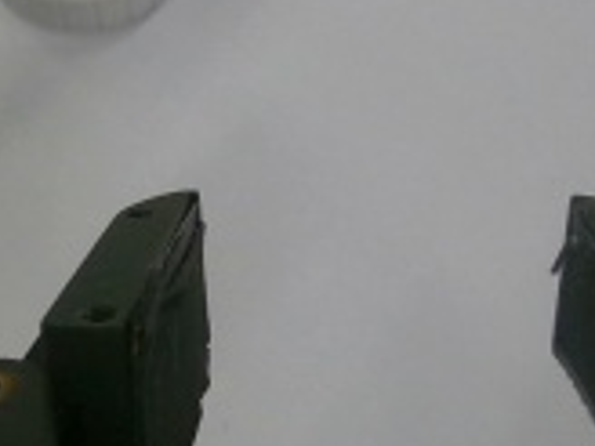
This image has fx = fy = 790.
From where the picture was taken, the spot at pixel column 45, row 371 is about 3.1in away.
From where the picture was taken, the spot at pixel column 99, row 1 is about 9.6in away.
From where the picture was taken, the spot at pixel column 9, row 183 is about 9.0in away.
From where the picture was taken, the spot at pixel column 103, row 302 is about 3.2in away.
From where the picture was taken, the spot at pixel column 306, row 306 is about 8.8in away.
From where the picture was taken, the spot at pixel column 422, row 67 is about 10.2in away.
